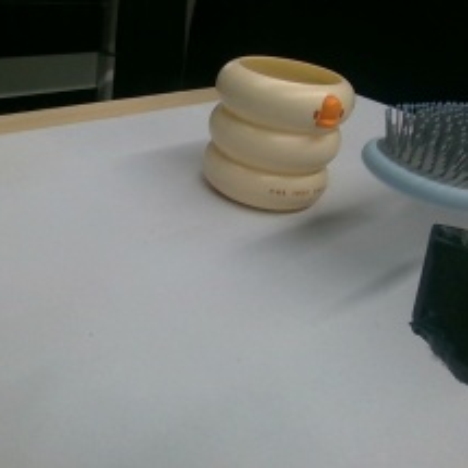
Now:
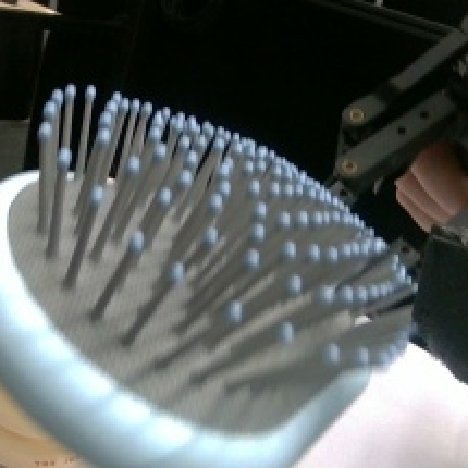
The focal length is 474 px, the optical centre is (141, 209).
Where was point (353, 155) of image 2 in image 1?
moved
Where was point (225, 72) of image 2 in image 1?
[381, 4]
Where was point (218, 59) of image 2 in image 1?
out of view
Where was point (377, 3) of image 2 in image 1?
out of view
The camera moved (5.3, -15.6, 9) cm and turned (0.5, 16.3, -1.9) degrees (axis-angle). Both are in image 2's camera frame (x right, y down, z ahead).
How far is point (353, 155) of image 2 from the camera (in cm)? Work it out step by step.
Match in image 1: it moved, so can't triangulate
Depth by eye ≈ 17.5 cm
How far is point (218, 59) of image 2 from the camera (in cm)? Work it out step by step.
Match in image 1: out of view, so can't triangulate
Depth by eye ≈ 142.4 cm
